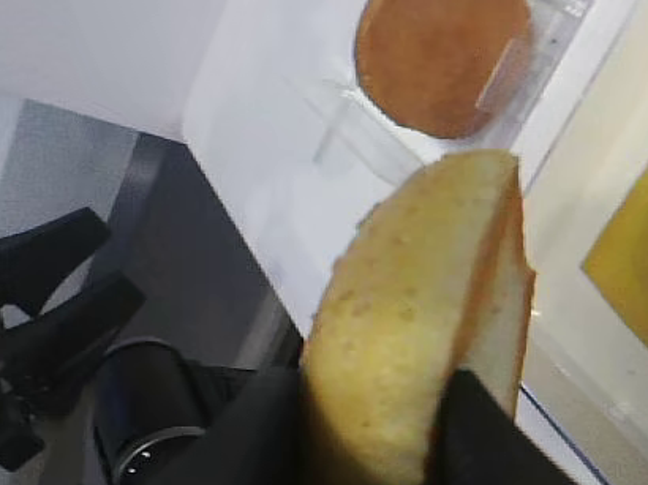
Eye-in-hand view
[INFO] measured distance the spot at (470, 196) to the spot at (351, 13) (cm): 49.3
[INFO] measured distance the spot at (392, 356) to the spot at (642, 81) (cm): 28.4
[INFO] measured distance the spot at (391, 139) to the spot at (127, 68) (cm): 38.4
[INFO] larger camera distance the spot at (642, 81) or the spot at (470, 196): spot at (642, 81)
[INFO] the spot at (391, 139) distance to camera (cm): 51.0
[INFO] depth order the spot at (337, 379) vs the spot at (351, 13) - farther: spot at (351, 13)
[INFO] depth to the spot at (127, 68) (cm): 79.2
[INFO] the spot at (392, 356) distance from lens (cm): 10.6
